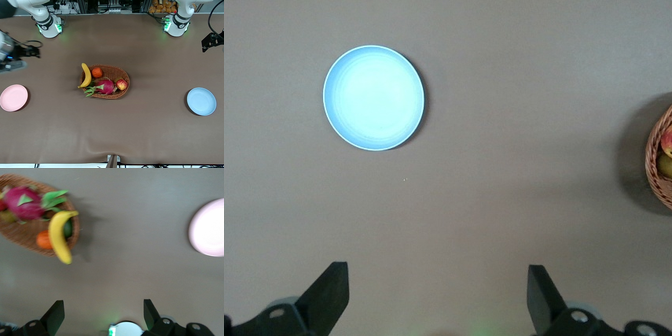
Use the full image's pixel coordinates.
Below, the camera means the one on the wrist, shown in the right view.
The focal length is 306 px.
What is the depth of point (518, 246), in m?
0.650
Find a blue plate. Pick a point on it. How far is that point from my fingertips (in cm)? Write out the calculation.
Where the fingertips would meet: at (438, 282), depth: about 16.4 cm
Blue plate: at (374, 97), depth: about 60.3 cm
Forward = object depth - fingertip depth = 60.3 - 16.4 = 43.9 cm
Right of the fingertips: about -15.6 cm
Down from the fingertips: about -20.1 cm
Total distance = sqrt(forward^2 + right^2 + down^2) = sqrt(43.9^2 + (-15.6)^2 + (-20.1)^2) = 50.7 cm
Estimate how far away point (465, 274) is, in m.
0.669
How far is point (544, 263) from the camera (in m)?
0.654
